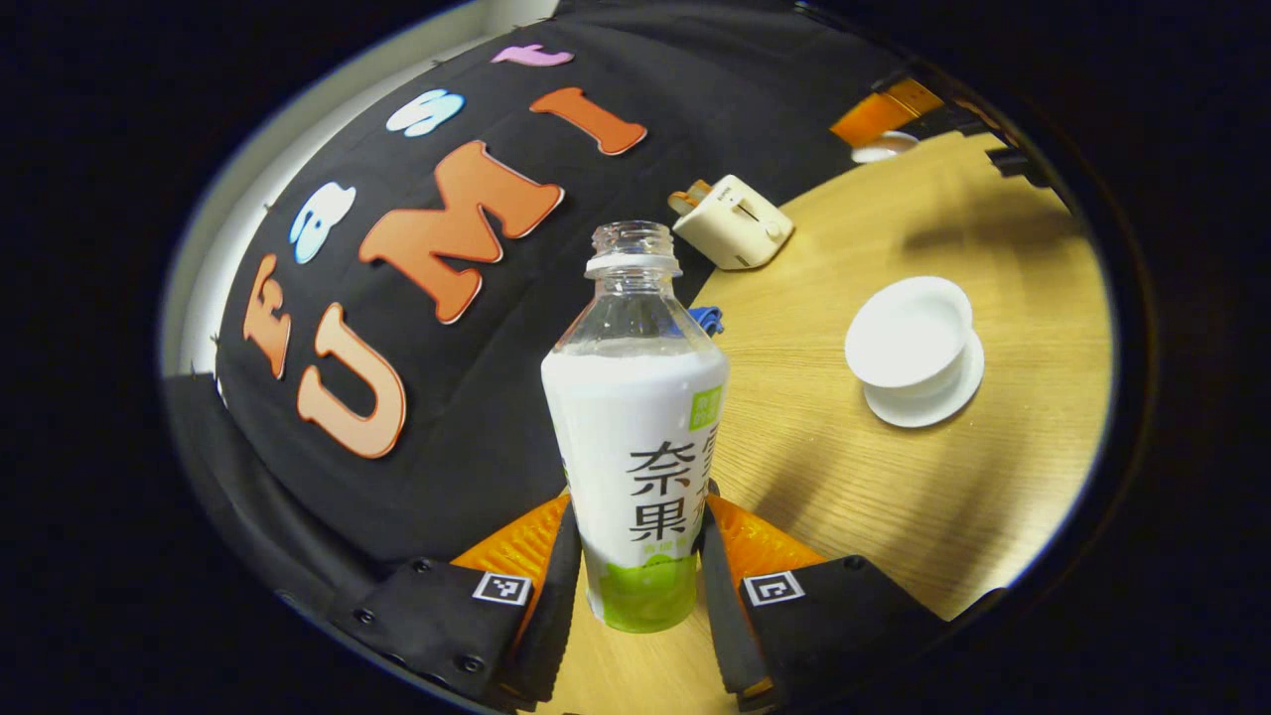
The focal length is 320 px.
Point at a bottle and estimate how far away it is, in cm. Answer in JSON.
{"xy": [633, 365], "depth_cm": 7.9}
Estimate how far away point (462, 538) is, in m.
0.51
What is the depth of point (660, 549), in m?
0.10
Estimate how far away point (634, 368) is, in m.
0.08
